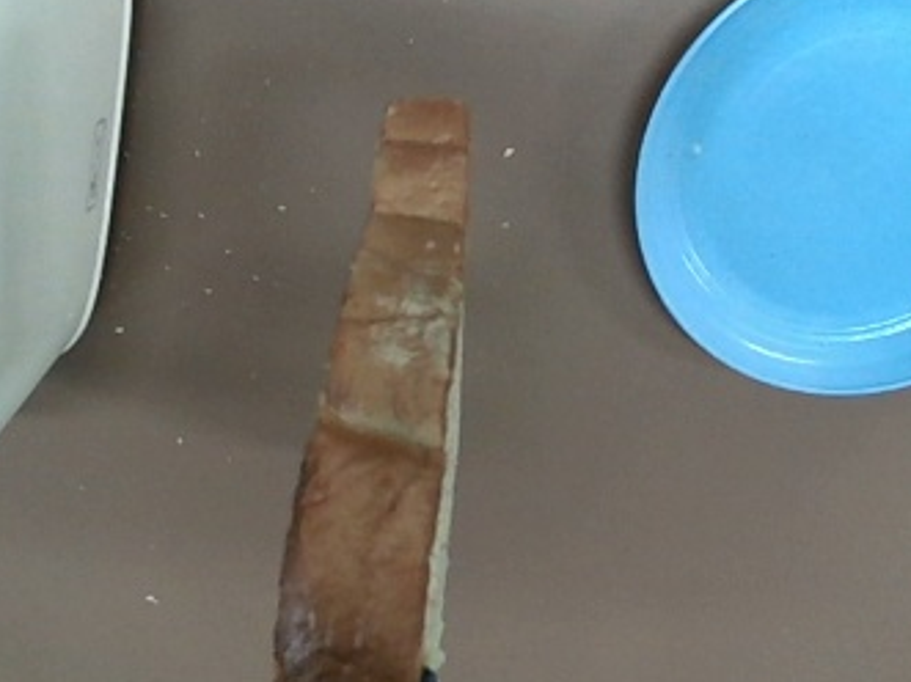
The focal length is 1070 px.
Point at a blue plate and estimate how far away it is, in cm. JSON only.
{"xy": [879, 155], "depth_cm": 45.6}
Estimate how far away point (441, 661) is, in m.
0.581
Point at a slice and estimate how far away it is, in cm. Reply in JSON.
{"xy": [367, 554], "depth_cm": 12.6}
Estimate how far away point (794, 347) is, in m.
0.487
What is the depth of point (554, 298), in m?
0.492
